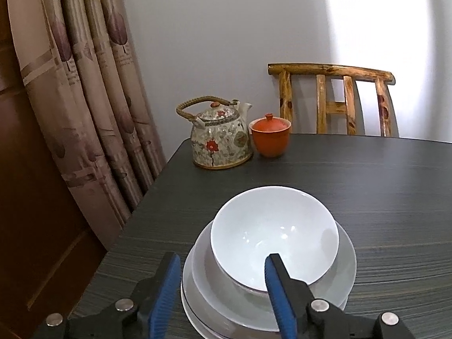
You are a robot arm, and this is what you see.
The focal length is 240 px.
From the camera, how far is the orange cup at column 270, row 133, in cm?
Maybe 46.6 centimetres.
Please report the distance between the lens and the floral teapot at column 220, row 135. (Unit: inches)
The floral teapot at column 220, row 135 sits about 18.4 inches away.
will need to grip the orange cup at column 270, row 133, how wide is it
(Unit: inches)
Maybe 3.1 inches.
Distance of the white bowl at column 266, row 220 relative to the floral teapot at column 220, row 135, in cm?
Approximately 28.7 centimetres.
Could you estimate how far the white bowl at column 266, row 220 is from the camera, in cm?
I'd estimate 22.2 centimetres.
